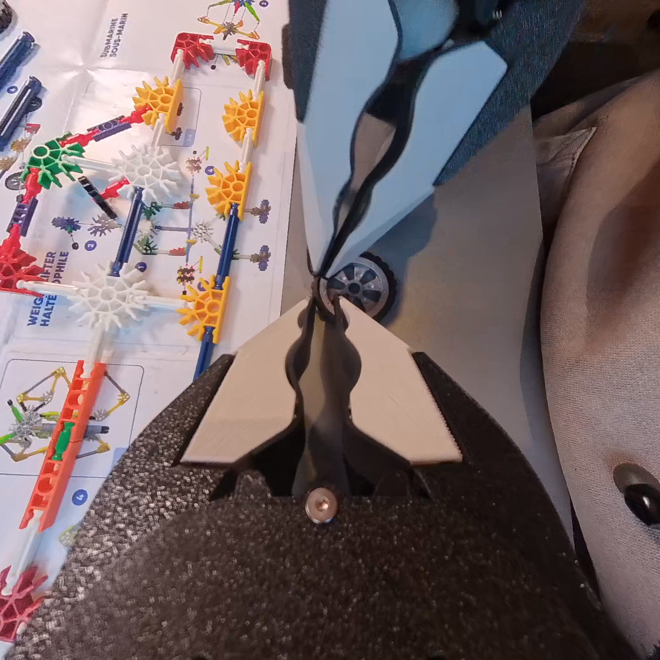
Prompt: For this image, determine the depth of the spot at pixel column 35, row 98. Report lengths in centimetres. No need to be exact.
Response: 18 cm

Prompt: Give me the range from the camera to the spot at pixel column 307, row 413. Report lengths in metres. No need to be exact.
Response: 0.15 m

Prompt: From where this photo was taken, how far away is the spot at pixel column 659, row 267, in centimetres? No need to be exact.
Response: 11 cm

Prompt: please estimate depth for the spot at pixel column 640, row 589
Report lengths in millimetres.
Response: 113 mm

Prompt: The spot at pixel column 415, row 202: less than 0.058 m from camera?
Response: nope

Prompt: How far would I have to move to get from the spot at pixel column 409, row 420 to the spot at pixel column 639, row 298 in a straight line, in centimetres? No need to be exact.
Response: 12 cm

